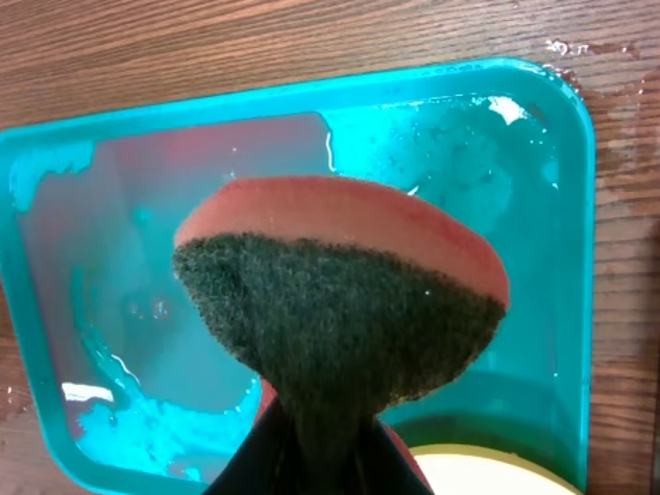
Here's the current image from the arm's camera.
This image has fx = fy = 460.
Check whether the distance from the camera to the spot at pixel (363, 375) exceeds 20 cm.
No

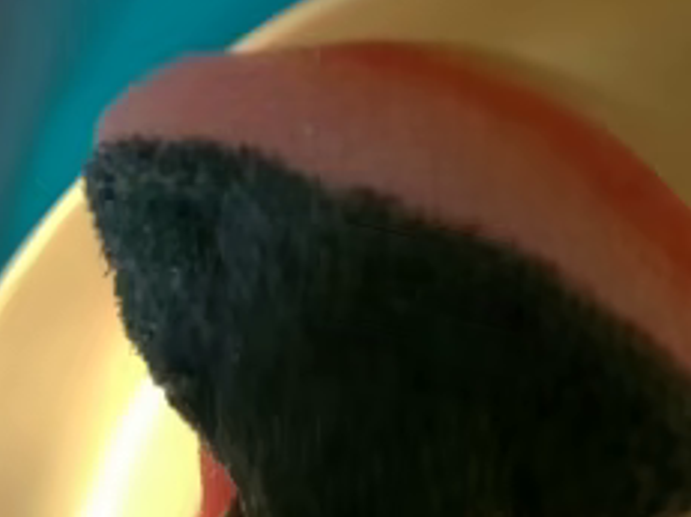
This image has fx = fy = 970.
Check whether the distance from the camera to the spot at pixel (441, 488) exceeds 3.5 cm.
Yes

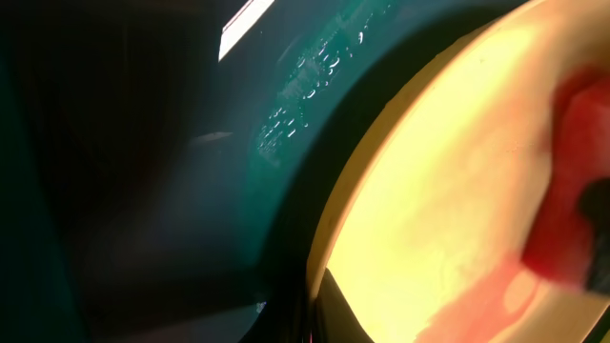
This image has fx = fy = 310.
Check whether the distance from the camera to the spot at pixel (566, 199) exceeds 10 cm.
Yes

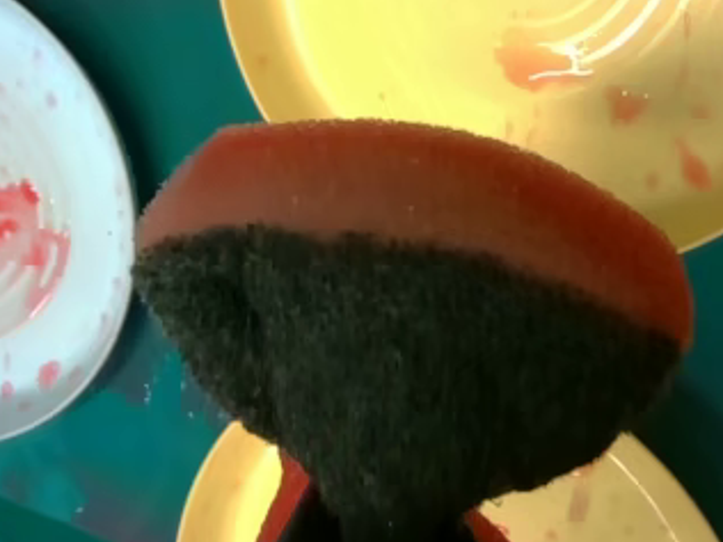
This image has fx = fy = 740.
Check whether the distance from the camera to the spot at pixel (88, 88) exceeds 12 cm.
Yes

